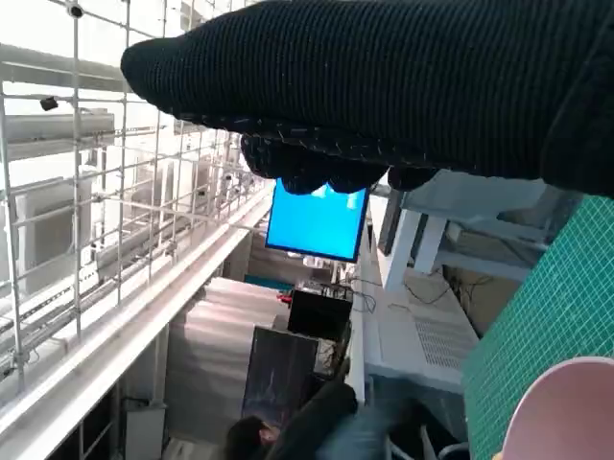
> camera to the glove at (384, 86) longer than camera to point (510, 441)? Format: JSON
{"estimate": false}
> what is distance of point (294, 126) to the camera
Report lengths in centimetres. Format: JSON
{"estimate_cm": 7.1}
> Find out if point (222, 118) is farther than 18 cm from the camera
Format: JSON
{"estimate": false}
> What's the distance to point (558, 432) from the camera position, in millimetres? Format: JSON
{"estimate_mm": 245}
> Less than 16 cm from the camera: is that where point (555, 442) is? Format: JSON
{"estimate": false}
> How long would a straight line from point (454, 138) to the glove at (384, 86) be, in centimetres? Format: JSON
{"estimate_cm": 1.4}
